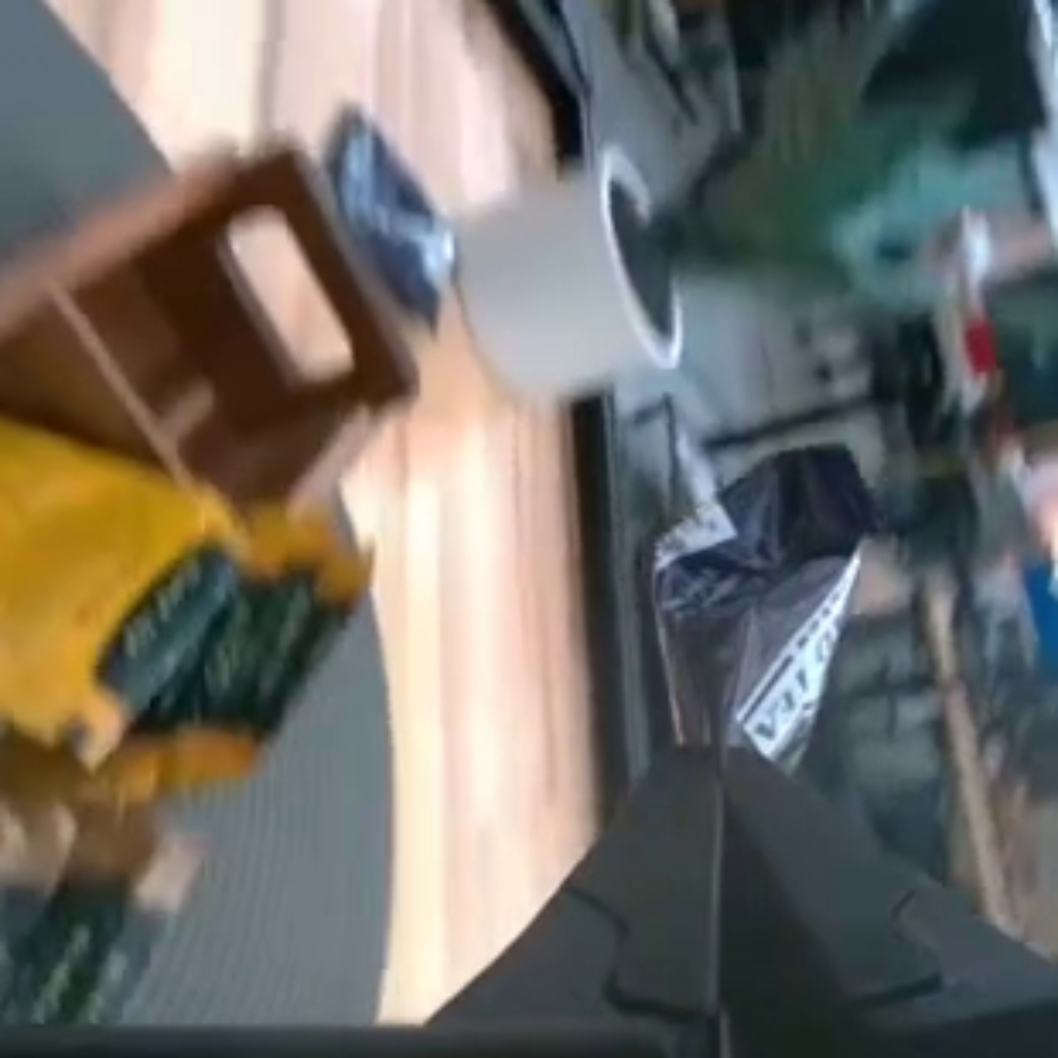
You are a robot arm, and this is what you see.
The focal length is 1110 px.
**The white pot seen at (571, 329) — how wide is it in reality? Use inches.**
about 2.9 in

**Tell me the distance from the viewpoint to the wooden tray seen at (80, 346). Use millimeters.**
about 205 mm

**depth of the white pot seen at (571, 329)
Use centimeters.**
about 48.2 cm

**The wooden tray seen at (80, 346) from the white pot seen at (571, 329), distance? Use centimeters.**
about 29.8 cm

